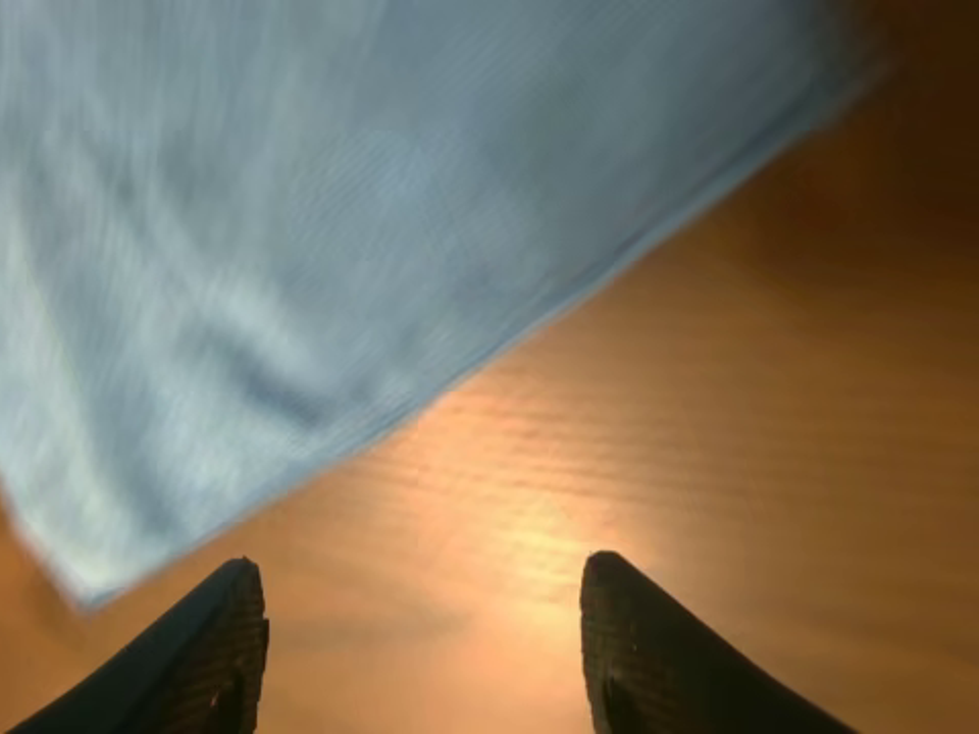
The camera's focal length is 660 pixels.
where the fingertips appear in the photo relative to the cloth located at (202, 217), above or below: Below
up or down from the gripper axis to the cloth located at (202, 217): Up
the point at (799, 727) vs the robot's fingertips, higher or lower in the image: Lower
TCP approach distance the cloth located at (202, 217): 11.2 centimetres
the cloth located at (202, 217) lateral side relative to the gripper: Left
